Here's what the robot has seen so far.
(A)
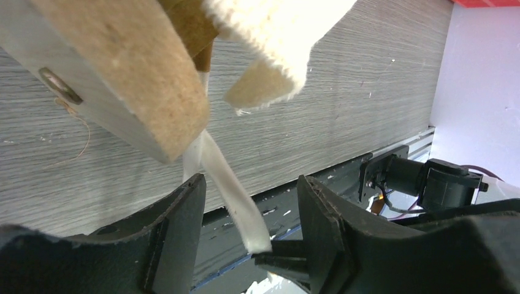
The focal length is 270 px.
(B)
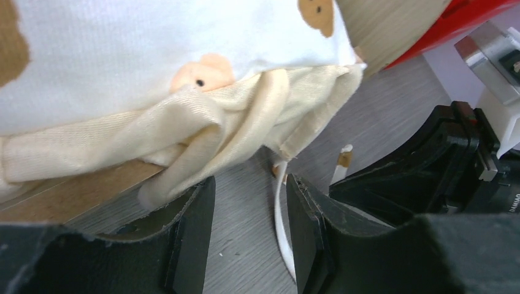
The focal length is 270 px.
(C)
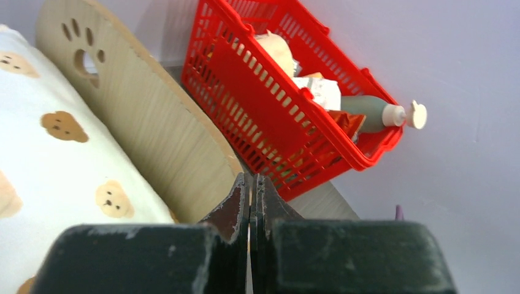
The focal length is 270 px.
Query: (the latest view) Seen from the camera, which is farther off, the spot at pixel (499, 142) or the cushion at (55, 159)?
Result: the spot at pixel (499, 142)
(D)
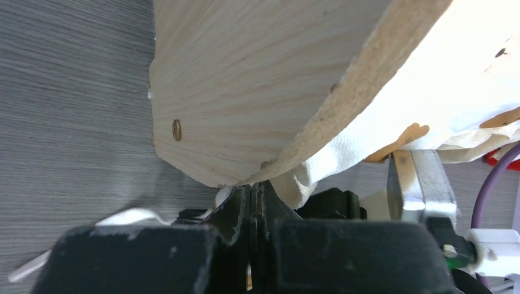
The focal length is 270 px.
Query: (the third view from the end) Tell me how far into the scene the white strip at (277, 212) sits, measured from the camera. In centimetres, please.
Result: 25.3 centimetres
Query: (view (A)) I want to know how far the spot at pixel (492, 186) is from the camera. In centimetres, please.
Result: 36.7 centimetres
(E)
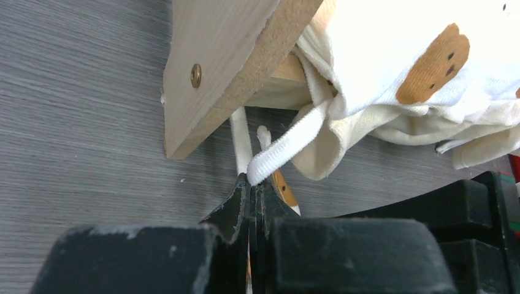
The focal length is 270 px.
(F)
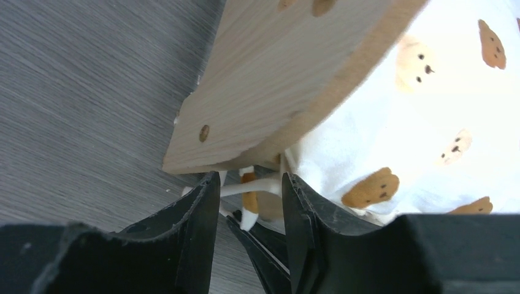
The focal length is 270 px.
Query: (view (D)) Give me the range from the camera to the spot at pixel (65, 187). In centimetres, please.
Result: 20.0 centimetres
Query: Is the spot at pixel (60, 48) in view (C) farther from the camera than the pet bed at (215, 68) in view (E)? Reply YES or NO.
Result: YES
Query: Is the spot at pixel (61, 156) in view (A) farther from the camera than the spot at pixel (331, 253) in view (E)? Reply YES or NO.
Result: YES
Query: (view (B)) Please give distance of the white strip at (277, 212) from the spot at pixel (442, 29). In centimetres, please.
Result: 33.7 centimetres
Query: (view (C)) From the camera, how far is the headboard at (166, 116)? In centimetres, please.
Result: 25.3 centimetres
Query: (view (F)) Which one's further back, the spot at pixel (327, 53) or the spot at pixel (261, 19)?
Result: the spot at pixel (261, 19)
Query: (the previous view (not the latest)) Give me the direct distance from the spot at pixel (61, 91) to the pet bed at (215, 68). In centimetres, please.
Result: 14.3 centimetres
